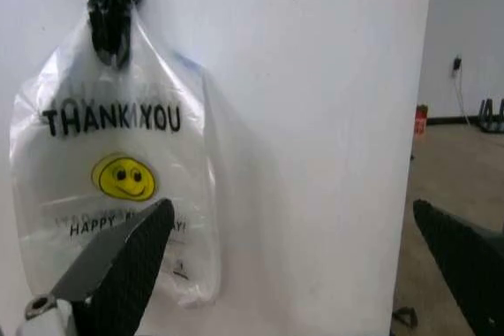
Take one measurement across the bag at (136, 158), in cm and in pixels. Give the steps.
Actual size ≈ 27.7 cm
Opposite edges: (12, 171), (205, 152)
Size in the image = √((205 - 12)² + (171 - 152)²) = 194 px
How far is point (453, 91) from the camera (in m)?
2.520
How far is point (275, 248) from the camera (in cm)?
57.4
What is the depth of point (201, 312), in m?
0.609
